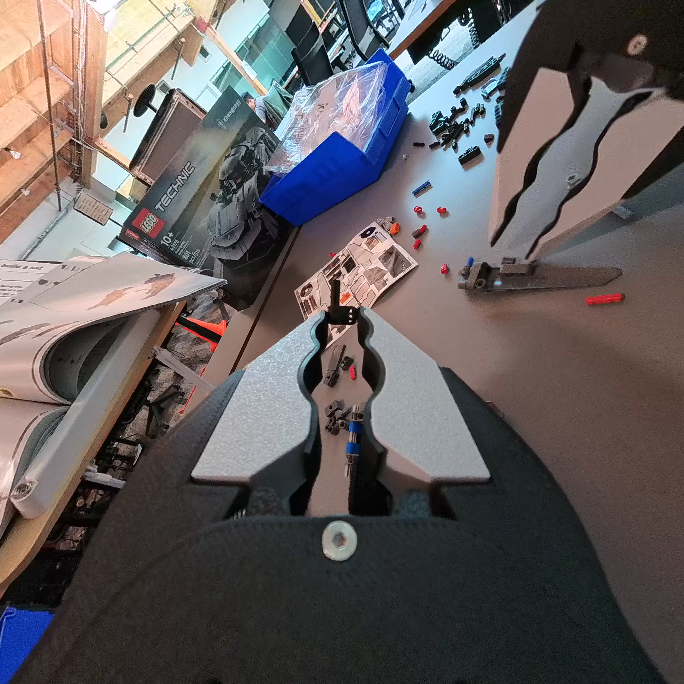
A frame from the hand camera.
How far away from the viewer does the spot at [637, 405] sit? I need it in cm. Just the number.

14.0

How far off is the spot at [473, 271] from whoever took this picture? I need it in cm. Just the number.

22.9

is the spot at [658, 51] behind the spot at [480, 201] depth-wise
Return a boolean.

False

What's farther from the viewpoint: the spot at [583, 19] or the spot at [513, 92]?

spot at [513, 92]

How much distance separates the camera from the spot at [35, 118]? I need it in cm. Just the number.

430.7

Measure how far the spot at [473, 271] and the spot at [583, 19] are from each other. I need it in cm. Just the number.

13.4

